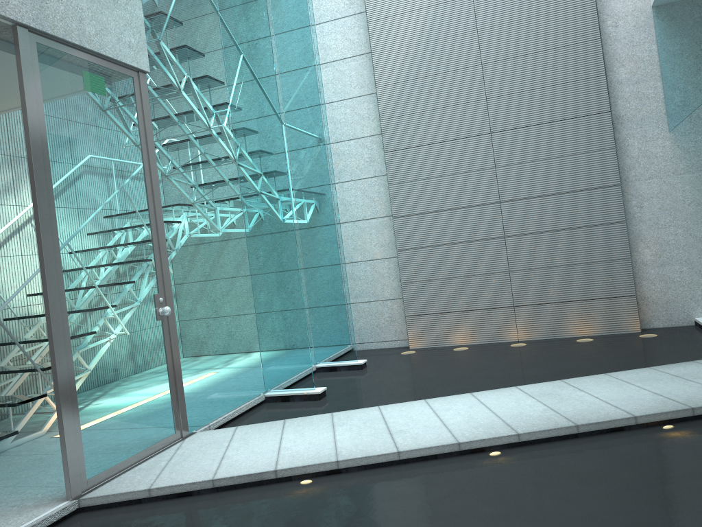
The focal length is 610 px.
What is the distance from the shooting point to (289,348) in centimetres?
420

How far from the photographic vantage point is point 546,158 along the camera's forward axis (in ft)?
17.3

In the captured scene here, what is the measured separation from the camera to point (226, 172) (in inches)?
164

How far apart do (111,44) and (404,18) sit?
3.22 metres

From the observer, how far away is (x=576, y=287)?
5.21m

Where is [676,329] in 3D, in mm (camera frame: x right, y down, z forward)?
(2685, 714, 5016)

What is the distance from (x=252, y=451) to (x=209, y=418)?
76 cm

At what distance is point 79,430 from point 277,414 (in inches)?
55.6

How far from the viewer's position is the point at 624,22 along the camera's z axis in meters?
5.22

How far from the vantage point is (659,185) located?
5159mm

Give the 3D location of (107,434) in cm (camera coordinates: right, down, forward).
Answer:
(-113, 89, 281)

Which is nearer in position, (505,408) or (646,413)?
(646,413)

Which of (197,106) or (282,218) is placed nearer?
(197,106)

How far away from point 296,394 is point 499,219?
2.45 metres

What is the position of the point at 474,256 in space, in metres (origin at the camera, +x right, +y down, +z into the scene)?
(1.12, 0.13, 5.48)

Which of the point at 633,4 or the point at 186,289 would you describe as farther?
the point at 633,4

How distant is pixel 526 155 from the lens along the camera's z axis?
531cm

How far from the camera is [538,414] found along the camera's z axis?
9.63ft

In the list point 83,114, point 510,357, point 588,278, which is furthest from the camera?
point 588,278

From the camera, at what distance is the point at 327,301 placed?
512 centimetres

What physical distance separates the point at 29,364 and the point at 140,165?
70.3 inches

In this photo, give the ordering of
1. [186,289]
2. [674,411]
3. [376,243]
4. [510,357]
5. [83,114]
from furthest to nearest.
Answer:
1. [376,243]
2. [510,357]
3. [186,289]
4. [83,114]
5. [674,411]

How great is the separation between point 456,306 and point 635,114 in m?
2.26
